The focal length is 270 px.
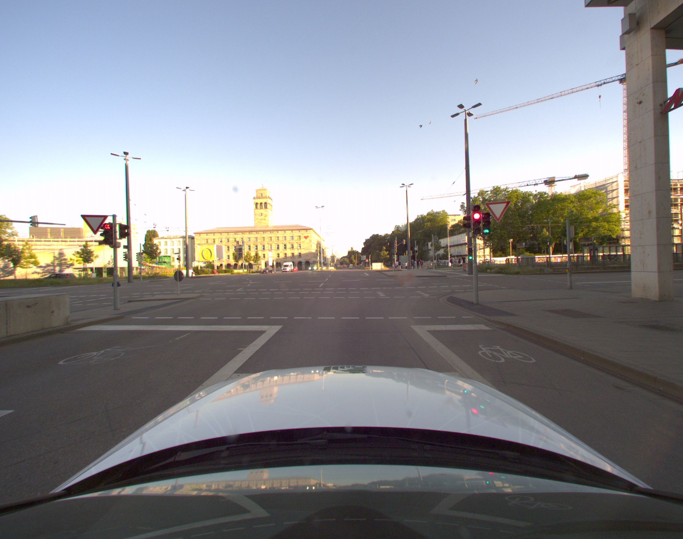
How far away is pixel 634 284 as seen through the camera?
9801 mm

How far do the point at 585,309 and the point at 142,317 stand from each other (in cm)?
1328

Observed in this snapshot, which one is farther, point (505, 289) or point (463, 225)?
point (505, 289)

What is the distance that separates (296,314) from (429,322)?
396 centimetres

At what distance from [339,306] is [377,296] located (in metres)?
3.20

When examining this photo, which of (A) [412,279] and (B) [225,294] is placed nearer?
(B) [225,294]

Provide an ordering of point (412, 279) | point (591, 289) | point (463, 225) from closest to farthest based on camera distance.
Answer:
point (463, 225), point (591, 289), point (412, 279)

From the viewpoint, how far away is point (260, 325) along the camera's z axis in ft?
22.4

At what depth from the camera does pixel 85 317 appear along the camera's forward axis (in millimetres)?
7949

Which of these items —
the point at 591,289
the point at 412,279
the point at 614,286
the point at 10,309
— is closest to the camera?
the point at 10,309

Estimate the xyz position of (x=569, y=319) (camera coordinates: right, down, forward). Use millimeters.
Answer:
(5825, 1265, 6865)

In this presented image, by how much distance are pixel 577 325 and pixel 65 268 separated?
86285 millimetres

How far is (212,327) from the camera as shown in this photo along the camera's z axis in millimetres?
6683

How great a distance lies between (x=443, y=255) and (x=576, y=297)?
63.5 meters

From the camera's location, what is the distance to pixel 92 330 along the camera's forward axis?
6.55 meters

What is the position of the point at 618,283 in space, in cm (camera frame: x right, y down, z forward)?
(1612, 81, 1561)

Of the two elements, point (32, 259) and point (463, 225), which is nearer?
point (463, 225)

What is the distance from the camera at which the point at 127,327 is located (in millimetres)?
6747

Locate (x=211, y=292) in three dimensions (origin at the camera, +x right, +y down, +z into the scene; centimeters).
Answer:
(-769, 136, 1578)

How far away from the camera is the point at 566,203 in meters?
63.8

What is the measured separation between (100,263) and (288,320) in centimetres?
7413

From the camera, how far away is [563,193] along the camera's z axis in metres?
66.4

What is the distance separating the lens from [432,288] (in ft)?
51.2
